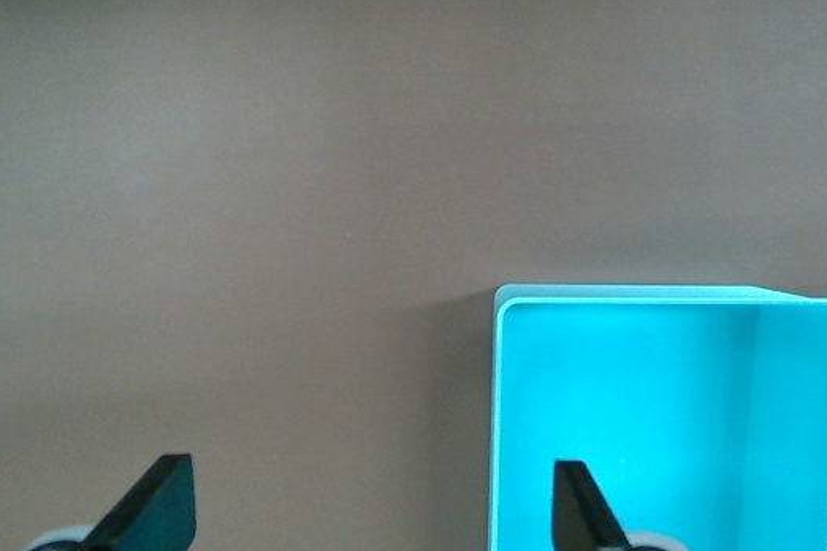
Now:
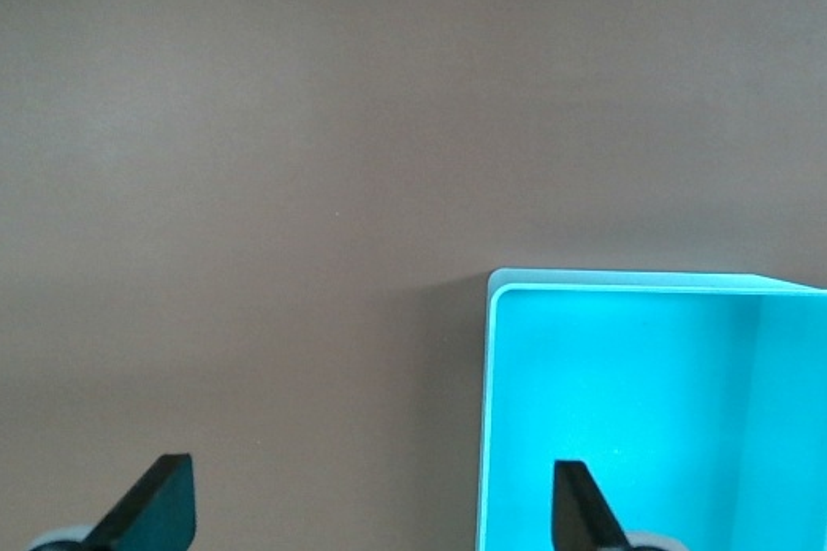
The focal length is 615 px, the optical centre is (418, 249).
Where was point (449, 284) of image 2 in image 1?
[457, 300]
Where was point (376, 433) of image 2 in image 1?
[388, 445]
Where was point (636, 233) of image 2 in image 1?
[635, 248]
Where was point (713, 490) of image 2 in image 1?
[718, 497]
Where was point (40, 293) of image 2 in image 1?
[65, 315]
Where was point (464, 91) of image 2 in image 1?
[468, 116]
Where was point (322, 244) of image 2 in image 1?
[335, 264]
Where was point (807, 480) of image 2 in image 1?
[807, 485]
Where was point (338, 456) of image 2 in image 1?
[352, 469]
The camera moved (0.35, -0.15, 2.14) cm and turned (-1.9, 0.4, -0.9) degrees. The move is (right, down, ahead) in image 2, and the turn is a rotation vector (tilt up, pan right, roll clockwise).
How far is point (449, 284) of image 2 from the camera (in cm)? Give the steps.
Same point in image 1: (457, 300)
Lens distortion: small
Without the rotation = (457, 300) rotated by (1.9, -0.4, 0.9) degrees = (452, 280)
Disparity in y = 280 - 284 = -4 px, too small to triangulate
Depth ≈ 49.1 cm
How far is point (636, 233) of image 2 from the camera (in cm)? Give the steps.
Same point in image 1: (635, 248)
Lens distortion: small
Without the rotation = (635, 248) rotated by (1.9, -0.4, 0.9) degrees = (630, 231)
Disparity in x = 630 - 636 = -6 px, too small to triangulate
Depth ≈ 48.4 cm
